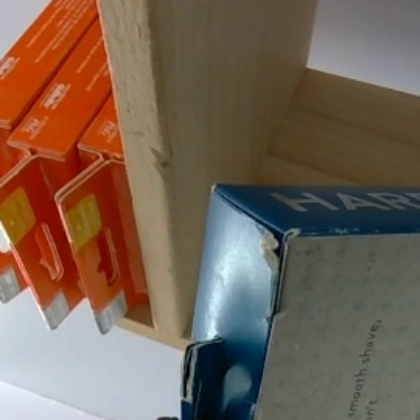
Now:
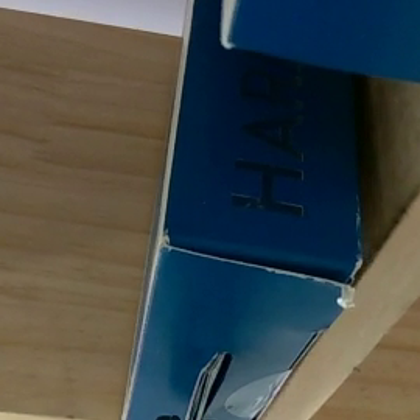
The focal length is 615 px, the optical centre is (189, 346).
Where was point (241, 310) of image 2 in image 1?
moved
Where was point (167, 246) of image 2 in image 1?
moved
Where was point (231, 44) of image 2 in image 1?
moved
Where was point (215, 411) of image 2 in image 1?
moved
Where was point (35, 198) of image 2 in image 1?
out of view
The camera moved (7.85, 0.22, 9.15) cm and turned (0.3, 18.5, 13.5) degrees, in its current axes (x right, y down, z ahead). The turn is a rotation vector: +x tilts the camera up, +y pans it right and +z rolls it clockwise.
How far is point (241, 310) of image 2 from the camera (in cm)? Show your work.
Match in image 1: it moved, so can't triangulate
Depth by eye ≈ 11.6 cm
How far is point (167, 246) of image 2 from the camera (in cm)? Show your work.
Match in image 1: it moved, so can't triangulate
Depth by eye ≈ 10.2 cm
